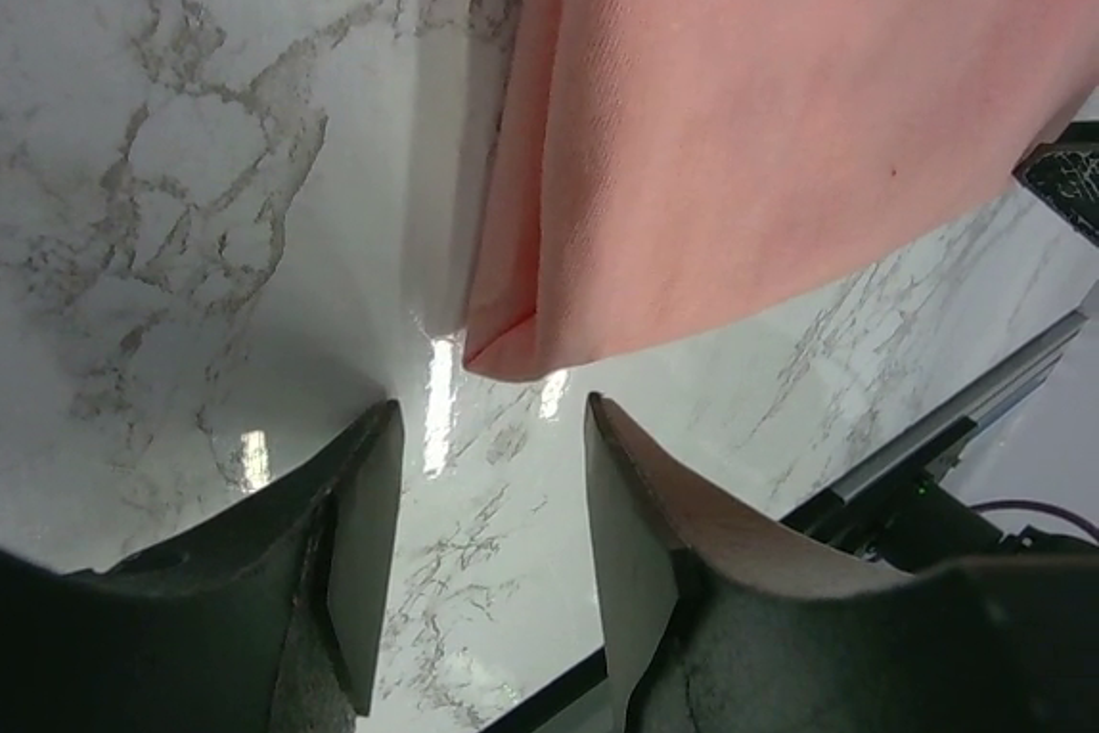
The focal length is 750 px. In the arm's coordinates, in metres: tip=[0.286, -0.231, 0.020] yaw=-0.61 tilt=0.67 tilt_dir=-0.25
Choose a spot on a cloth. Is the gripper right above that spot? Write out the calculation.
Cloth: pixel (782, 64)
Going straight down, the gripper lands at: (452, 381)
Offset right in the picture ≈ 0.059 m
Offset up in the picture ≈ 0.061 m
Picture right, in the arm's axes = (cos(yaw), sin(yaw)) = (cos(-0.61), sin(-0.61)) = (0.820, -0.573)
Picture up, in the arm's axes = (-sin(yaw), cos(yaw)) = (0.573, 0.820)
Move = offset right · picture right + offset up · picture up = 0.059 · (0.820, -0.573) + 0.061 · (0.573, 0.820) = (0.083, 0.016) m
New position = tip + move = (0.286, -0.231) + (0.083, 0.016) = (0.369, -0.215) m
Distance to move = √(0.083² + 0.016²) = 0.085 m
Lined up (within 0.02 m)? 0.085 ≥ 0.02, so no
